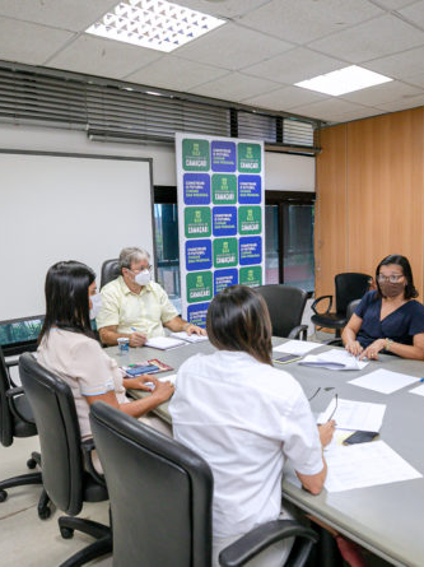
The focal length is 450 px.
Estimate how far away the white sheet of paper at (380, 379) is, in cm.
210.9
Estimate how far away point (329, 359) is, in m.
2.45
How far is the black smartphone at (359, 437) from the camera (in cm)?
154.4
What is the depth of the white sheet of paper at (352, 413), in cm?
172.7
